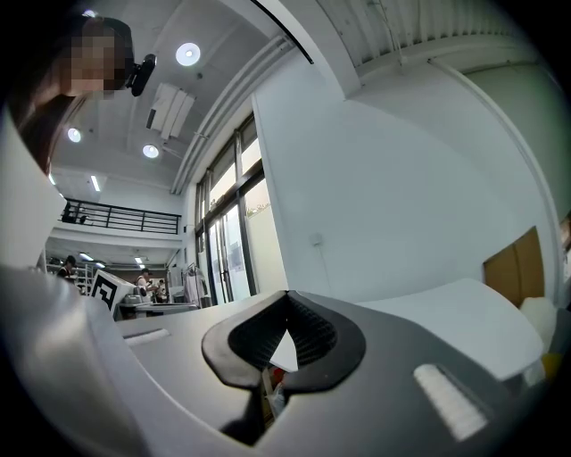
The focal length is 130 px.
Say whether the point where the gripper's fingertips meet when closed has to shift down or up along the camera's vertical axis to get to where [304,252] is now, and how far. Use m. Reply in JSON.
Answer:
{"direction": "down", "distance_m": 0.163}

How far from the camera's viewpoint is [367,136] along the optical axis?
33.82 inches

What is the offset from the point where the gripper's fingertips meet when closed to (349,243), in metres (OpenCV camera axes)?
(0.452, 0.066, 0.788)

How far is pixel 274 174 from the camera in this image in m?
1.461

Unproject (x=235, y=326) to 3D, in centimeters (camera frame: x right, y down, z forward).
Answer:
(-2.2, 4.4, 4.9)

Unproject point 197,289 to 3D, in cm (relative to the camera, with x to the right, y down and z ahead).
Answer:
(-197.3, 141.0, 251.4)

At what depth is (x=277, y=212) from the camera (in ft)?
4.392

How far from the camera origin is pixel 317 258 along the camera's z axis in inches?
40.69

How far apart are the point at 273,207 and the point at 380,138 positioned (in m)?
1.139

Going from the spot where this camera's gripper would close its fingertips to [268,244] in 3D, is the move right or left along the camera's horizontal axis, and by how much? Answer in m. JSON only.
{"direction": "left", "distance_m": 0.249}

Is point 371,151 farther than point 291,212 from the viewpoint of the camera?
No

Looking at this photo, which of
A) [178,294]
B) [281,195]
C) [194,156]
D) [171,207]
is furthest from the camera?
[171,207]

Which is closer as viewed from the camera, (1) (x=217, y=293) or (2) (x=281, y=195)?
(2) (x=281, y=195)

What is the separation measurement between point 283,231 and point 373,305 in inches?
36.45

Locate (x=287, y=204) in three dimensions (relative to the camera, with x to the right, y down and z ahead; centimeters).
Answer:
(1.4, -20.9, 128.6)

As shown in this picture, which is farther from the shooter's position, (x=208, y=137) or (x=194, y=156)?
(x=194, y=156)

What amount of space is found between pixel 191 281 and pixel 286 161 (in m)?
3.104

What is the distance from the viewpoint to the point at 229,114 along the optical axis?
284.9 cm

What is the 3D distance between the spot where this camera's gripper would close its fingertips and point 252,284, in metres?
2.033

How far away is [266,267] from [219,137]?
393.0 centimetres

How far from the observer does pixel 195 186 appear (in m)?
4.518

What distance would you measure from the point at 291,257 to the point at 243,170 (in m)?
2.278

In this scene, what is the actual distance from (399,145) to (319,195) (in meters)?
0.729

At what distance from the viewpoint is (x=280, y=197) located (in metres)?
1.357

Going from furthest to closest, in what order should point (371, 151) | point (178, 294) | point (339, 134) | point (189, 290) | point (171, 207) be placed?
point (171, 207) > point (178, 294) > point (189, 290) > point (339, 134) > point (371, 151)

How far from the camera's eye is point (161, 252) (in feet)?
13.930

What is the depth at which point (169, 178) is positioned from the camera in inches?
166.91
